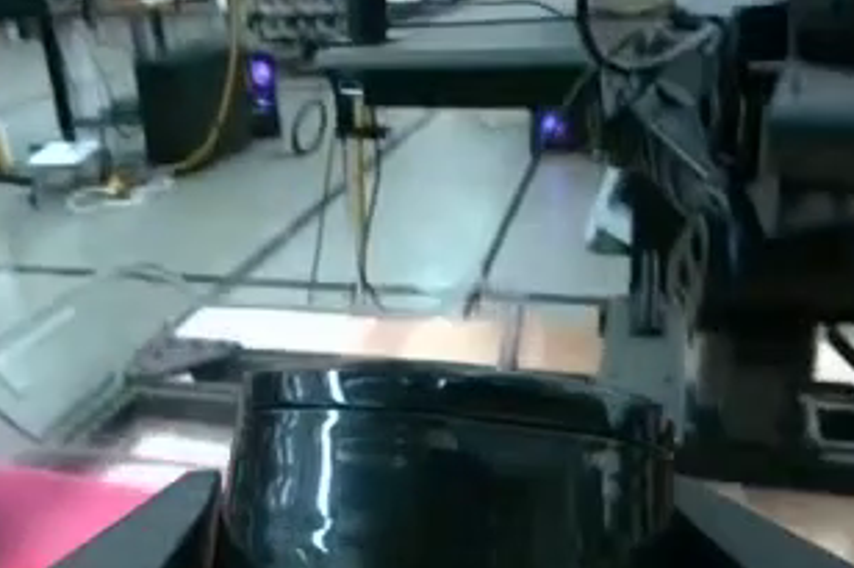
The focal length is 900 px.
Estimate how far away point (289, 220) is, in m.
3.677
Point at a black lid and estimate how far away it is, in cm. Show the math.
Pixel: (436, 483)
Endpoints: (232, 466), (666, 522)
Size in the image = sqrt((666 - 232)**2 + (522 - 466)**2) = 438 px
Actual size ~ 4.1 cm
Depth = focal length * actual size / size in the image = 900 * 4.1 / 438 = 8.4 cm
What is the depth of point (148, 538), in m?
0.085
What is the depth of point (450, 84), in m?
0.971
